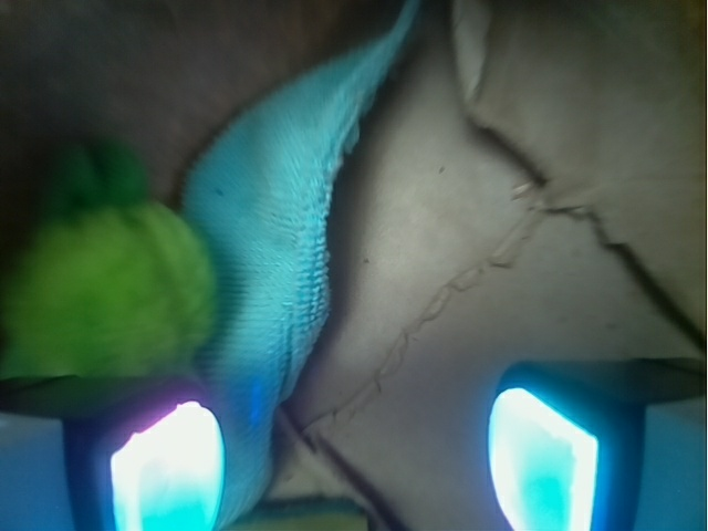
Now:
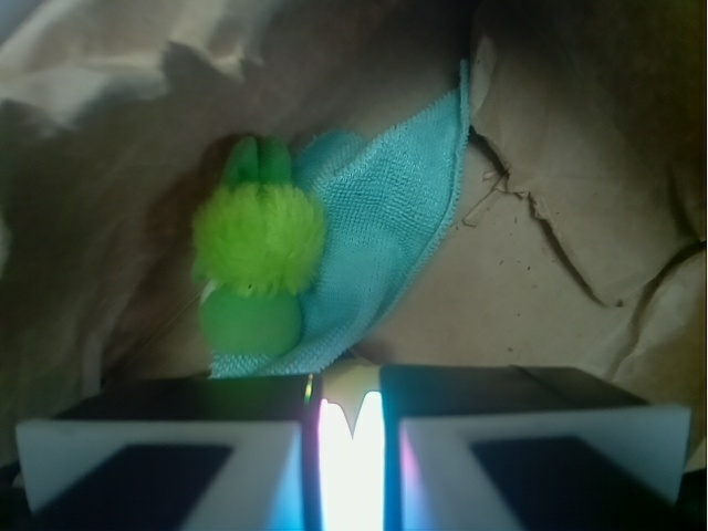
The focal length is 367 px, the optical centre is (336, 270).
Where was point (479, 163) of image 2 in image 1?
[503, 174]
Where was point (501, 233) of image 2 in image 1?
[555, 274]
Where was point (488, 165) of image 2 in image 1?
[518, 175]
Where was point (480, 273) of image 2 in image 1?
[529, 339]
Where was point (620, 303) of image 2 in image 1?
out of view
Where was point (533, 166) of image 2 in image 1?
[589, 168]
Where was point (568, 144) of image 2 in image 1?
[637, 131]
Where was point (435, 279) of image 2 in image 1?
[456, 350]
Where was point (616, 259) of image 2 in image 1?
out of view
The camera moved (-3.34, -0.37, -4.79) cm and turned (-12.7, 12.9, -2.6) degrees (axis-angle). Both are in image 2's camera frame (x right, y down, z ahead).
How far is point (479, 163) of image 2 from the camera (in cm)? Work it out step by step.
Match in image 1: (503, 174)
Lens distortion: small
With the camera's turn undone = (503, 174) rotated by (12.7, -12.9, 2.6) degrees = (426, 98)
Parallax in y = 98 - 163 = -65 px
Pixels from centre = 98 - 270 = -172 px
Depth = (focal length · move down - pixels from centre · move ahead) / parallax = (367 · (-0.37) - (-172) · (-4.79)) / (-65) = (-135.79 - 823.88) / (-65) = -959.67 / (-65) = 14.8 cm
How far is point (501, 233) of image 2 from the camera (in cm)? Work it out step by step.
Match in image 1: (555, 274)
Lens distortion: small
With the camera's turn undone = (555, 274) rotated by (12.7, -12.9, 2.6) degrees = (459, 202)
Parallax in x = 459 - 501 = -42 px
Pixels from centre = 459 - 336 = 123 px
Depth = (focal length · move right - pixels from centre · move ahead) / parallax = (367 · (-3.34) - 123 · (-4.79)) / (-42) = (-1225.78 - (-589.17)) / (-42) = -636.61 / (-42) = 15.2 cm
